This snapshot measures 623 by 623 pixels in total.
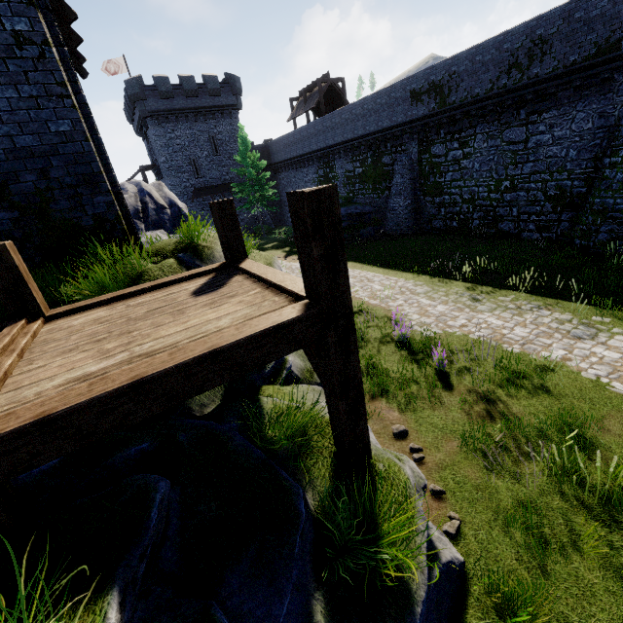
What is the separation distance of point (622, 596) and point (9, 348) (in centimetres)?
756

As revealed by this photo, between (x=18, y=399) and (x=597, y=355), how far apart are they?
10660mm

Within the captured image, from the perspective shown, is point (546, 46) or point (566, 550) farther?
point (546, 46)

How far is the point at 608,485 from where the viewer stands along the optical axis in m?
4.84

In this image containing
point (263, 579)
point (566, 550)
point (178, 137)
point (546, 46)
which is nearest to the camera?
point (263, 579)

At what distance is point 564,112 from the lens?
15.0m

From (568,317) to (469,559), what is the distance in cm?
828

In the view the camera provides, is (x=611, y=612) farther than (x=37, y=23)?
No

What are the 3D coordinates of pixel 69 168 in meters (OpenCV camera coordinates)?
(-4.67, -2.75, 6.02)

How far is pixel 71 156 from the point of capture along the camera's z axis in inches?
236

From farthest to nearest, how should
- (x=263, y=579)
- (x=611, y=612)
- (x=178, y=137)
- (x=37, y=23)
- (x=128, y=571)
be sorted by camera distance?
(x=178, y=137)
(x=37, y=23)
(x=611, y=612)
(x=263, y=579)
(x=128, y=571)

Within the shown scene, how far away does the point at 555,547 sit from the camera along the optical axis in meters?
4.23

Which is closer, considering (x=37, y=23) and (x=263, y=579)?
(x=263, y=579)

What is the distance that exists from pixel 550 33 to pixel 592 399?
56.1ft

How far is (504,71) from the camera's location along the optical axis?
16.0 meters

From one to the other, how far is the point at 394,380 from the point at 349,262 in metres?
12.7

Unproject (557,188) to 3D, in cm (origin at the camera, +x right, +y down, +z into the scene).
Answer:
(1282, -642, 1625)

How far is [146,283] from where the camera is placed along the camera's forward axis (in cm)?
503

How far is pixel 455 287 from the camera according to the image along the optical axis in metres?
13.0

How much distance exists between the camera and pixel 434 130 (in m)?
20.8

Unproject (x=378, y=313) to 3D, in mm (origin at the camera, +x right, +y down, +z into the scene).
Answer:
(2529, 92, 11812)

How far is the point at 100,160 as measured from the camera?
263 inches

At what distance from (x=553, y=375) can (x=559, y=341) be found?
1813mm
